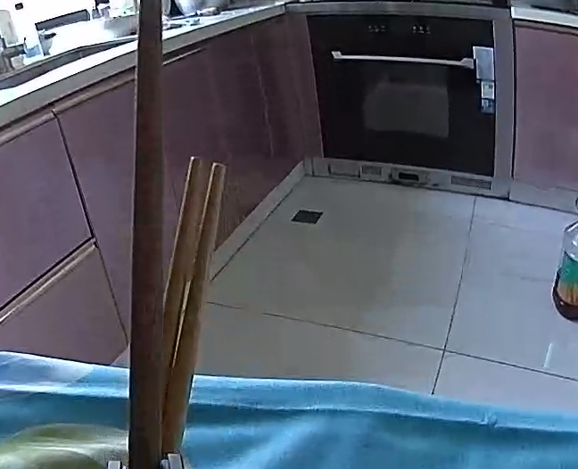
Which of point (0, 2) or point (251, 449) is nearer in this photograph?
point (251, 449)

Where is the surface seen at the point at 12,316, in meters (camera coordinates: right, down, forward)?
(-0.535, 0.152, 0.962)

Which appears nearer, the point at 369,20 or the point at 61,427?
the point at 61,427

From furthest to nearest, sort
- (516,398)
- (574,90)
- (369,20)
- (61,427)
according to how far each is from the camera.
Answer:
(369,20), (574,90), (516,398), (61,427)

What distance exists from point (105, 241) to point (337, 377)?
2.202 feet

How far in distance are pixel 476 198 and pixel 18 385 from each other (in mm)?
2162

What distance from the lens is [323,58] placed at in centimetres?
221.9

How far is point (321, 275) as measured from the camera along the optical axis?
5.884ft

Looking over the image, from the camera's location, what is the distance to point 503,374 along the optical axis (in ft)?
4.420

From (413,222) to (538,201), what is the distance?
1.957 feet

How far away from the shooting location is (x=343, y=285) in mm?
1729

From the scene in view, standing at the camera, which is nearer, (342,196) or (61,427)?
(61,427)

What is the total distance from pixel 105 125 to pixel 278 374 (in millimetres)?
774

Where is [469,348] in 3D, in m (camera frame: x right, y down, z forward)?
(0.512, 0.286, 1.445)

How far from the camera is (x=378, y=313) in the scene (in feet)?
5.240

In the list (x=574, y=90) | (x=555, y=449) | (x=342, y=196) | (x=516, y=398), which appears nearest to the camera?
(x=555, y=449)

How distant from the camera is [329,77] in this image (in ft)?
7.397

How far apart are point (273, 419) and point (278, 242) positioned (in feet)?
5.583

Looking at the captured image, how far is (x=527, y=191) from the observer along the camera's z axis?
2.150 metres

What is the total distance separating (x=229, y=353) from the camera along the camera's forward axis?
146.9 centimetres

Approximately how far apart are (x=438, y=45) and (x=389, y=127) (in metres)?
0.430

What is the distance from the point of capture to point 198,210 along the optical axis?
0.504 ft

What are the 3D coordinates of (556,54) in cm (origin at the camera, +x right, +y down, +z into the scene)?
(104.5, -70.7, 183.3)
